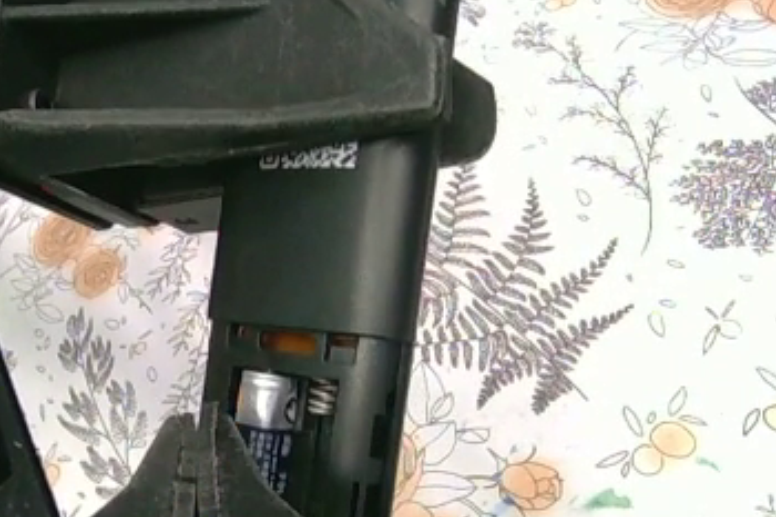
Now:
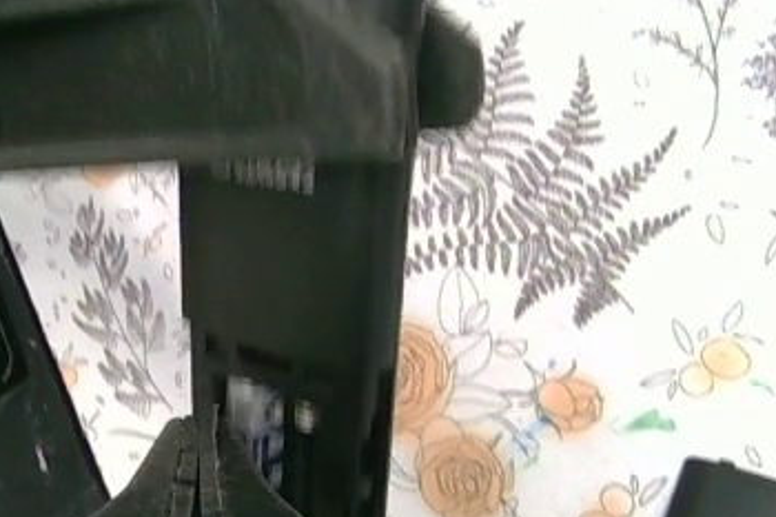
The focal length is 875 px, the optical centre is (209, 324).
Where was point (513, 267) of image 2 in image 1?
[474, 362]
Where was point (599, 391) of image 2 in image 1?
[558, 473]
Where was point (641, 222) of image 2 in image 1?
[590, 320]
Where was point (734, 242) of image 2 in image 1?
[674, 335]
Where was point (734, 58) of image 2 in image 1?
[664, 179]
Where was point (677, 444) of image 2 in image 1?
out of view
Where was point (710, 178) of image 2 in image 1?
[649, 280]
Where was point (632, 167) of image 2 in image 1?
[580, 272]
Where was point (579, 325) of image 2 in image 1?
[538, 412]
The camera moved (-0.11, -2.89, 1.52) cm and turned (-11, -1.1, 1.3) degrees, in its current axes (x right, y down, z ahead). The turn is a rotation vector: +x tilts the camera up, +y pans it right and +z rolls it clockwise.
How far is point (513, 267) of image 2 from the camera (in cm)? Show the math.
Same point in image 1: (474, 362)
Lens distortion: small
With the camera's turn undone = (474, 362) rotated by (11, 1.1, -1.3) degrees = (494, 186)
Parallax in y = 186 − 267 = -81 px
Pixels from centre = 186 − 324 = -138 px
Depth = (focal length × move down − pixels from centre × move ahead) / parallax = (875 × (-2.89) − (-138) × 1.52) / (-81) = (-2528.75 − (-209.76)) / (-81) = -2318.99 / (-81) = 28.6 cm
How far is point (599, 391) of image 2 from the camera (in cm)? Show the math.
Same point in image 1: (558, 473)
Lens distortion: small
With the camera's turn undone = (558, 473) rotated by (11, 1.1, -1.3) degrees = (574, 296)
Parallax in y = 296 − 391 = -95 px
Pixels from centre = 296 − 324 = -28 px
Depth = (focal length × move down − pixels from centre × move ahead) / parallax = (875 × (-2.89) − (-28) × 1.52) / (-95) = (-2528.75 − (-42.56)) / (-95) = -2486.19 / (-95) = 26.2 cm
